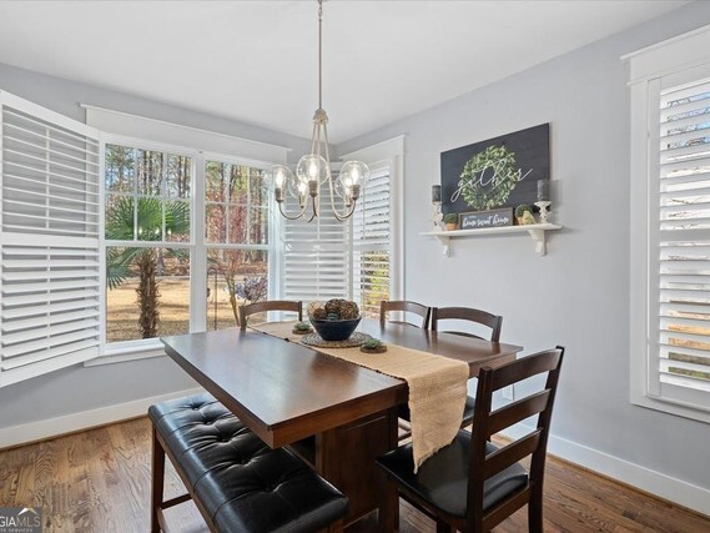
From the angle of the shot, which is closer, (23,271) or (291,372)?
(291,372)

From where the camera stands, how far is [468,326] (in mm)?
2983

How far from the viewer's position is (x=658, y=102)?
79.3 inches

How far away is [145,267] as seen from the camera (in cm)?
331

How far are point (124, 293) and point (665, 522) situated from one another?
3849 millimetres

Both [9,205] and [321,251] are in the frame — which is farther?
[321,251]

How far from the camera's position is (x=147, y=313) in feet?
11.0

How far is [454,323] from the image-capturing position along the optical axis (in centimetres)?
307

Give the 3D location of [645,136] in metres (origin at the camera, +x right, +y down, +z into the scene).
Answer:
(1.59, -0.71, 2.05)

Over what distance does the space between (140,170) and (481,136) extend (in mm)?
2789

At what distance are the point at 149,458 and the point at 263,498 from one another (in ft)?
5.75

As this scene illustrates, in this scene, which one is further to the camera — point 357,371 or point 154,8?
point 154,8

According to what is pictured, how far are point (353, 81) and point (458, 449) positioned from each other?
99.5 inches

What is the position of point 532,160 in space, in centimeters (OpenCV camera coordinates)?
(120, -71, 255)

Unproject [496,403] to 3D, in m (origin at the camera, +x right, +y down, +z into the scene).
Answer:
(1.04, 1.01, 2.78)

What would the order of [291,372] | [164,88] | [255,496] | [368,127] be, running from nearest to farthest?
[255,496], [291,372], [164,88], [368,127]

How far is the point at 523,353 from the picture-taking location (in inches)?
105

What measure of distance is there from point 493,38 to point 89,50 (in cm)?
252

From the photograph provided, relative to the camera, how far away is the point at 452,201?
308 cm

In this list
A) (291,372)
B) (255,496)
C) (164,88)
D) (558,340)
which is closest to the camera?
(255,496)

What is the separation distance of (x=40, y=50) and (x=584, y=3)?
3221mm

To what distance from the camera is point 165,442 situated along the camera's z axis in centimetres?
165

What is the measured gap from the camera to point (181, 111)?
338 cm
